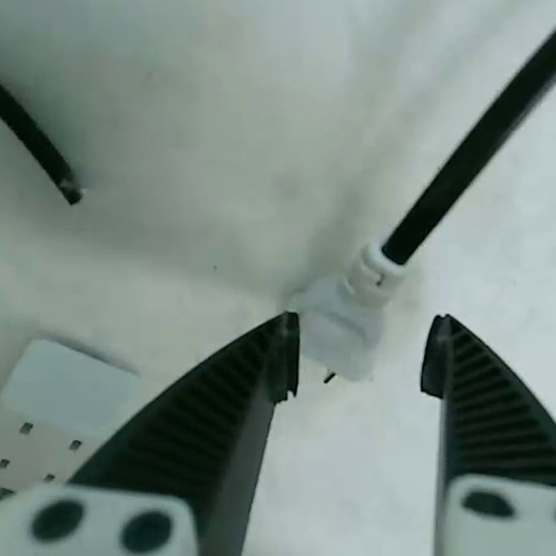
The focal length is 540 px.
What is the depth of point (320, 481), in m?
0.181
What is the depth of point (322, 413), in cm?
15.8
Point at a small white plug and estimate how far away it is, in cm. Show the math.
Pixel: (341, 307)
Opposite edges: (305, 291), (383, 317)
Apparent span = sqrt((383 - 305)**2 + (317 - 291)**2) = 82 px
True span ~ 2.0 cm
Depth = focal length * true span / apparent span = 540 * 2.0 / 82 = 13.2 cm
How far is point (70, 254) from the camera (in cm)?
12.2
